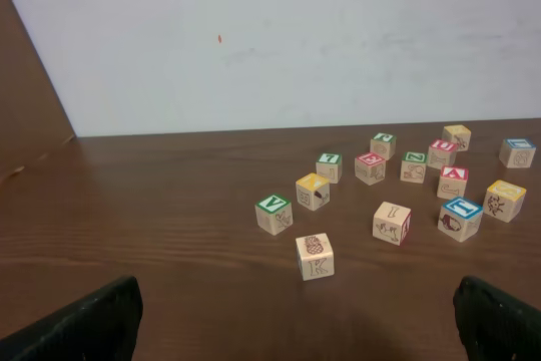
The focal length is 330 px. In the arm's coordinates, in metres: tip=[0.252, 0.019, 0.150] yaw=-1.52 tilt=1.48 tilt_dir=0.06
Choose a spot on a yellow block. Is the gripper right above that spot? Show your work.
Yellow block: at (503, 189)
Going straight down, the gripper lands: below the image
Error right in the image ≈ 0.219 m
Error up in the image ≈ 0.233 m
Image right, in the arm's axes = (cos(yaw), sin(yaw)) = (cos(-1.52), sin(-1.52)) = (0.051, -0.999)
Image up, in the arm's axes = (-sin(yaw), cos(yaw)) = (0.999, 0.051)
Move = error right * image right + error up * image up = 0.219 * (0.051, -0.999) + 0.233 * (0.999, 0.051) = (0.244, -0.207) m
Goal = tip + move = (0.252, 0.019) + (0.244, -0.207) = (0.496, -0.188) m
Distance to move = sqrt(0.244^2 + (-0.207)^2) = 0.320 m
Lined up (within 0.02 m)? 0.320 >= 0.02, so no
